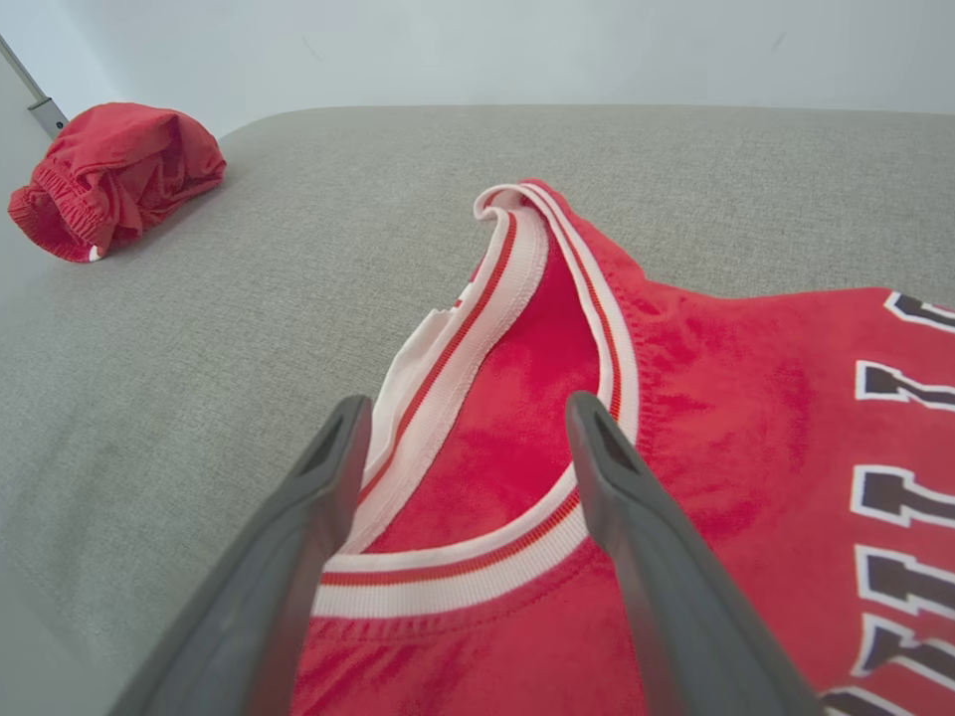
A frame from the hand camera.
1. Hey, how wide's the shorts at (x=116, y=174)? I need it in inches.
Around 3.8 in
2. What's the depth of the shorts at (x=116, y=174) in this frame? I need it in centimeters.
Around 33.8 cm
